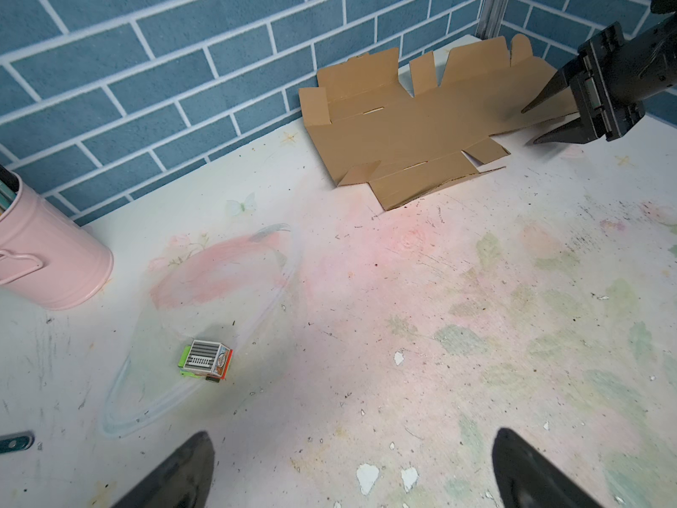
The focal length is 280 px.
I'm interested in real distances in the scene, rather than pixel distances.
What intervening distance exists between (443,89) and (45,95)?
1.819ft

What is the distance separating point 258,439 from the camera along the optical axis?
0.26 m

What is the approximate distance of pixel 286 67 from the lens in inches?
18.70

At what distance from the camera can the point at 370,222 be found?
1.251 feet

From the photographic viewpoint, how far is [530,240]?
34.2 cm

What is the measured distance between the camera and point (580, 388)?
0.25 meters

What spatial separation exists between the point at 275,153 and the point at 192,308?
0.26 meters

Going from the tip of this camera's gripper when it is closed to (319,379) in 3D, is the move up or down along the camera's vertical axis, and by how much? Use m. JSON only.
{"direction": "down", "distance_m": 0.060}

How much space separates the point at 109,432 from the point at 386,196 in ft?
1.30

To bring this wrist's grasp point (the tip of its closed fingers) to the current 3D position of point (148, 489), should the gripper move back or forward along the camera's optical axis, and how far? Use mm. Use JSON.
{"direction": "back", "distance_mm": 22}

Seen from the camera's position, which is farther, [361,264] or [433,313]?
[361,264]

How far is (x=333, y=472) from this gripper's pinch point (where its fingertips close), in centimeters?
18.8

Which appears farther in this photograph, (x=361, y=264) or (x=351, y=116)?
(x=351, y=116)

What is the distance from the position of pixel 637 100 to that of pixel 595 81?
4.8cm

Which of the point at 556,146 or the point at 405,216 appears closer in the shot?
the point at 405,216

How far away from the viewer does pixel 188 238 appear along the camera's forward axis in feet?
1.31

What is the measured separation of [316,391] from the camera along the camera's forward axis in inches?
10.74

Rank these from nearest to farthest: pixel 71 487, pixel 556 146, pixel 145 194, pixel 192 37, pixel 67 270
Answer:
pixel 71 487, pixel 67 270, pixel 192 37, pixel 556 146, pixel 145 194

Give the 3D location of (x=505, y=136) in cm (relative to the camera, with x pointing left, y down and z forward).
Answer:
(-26.2, -16.9, 44.8)

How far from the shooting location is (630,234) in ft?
1.09

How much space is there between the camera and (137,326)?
33.3 cm

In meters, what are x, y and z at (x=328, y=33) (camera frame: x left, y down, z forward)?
(0.014, -0.323, 0.480)

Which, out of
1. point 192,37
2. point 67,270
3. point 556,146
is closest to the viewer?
point 67,270

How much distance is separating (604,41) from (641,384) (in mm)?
328

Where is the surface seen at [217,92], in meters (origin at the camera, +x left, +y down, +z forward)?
(0.174, -0.216, 0.440)

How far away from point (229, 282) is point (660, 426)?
0.45m

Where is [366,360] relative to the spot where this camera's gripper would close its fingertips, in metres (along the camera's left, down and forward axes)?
(-0.026, 0.044, 0.194)
